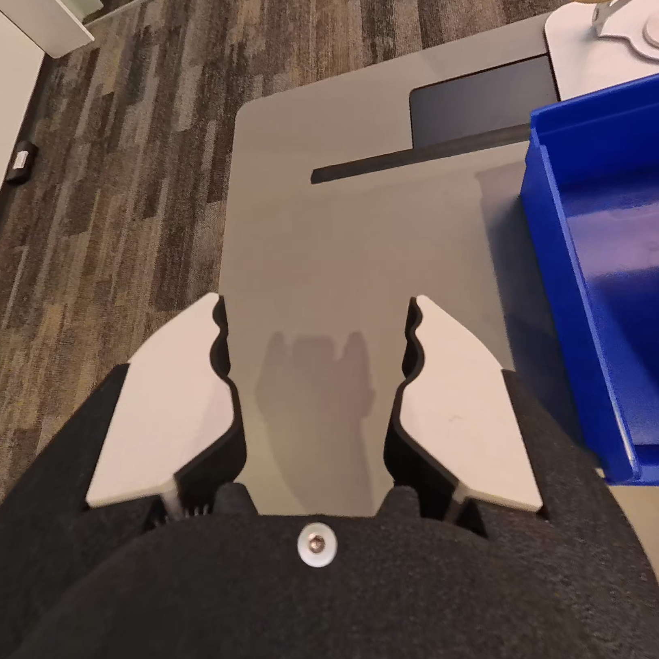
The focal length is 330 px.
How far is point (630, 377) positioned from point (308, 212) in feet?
1.246

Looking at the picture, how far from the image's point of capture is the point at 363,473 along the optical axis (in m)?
0.343

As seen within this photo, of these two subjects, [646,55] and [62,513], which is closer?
[62,513]

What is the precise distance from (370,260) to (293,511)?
292 mm

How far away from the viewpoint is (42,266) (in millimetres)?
1741

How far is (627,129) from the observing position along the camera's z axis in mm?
287

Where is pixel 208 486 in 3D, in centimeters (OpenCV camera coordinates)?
(-2.5, 3.2, 6.9)

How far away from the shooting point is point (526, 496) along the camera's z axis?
6.3 centimetres

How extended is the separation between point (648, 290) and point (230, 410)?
0.394 m

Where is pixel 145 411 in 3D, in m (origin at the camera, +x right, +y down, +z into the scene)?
(-0.042, 0.019, 0.074)

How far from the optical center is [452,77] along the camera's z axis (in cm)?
41.5

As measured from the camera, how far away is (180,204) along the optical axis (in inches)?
60.53

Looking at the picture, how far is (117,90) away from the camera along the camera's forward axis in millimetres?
1940

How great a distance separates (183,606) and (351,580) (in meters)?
0.022

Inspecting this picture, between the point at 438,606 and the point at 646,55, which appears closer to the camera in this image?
the point at 438,606

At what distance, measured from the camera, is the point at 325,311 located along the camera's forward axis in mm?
394

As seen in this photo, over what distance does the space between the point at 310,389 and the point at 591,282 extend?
304 millimetres

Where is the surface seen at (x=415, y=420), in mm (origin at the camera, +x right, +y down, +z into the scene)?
(19, 20, 76)

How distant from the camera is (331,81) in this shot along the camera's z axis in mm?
473

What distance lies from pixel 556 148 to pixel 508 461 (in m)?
0.352
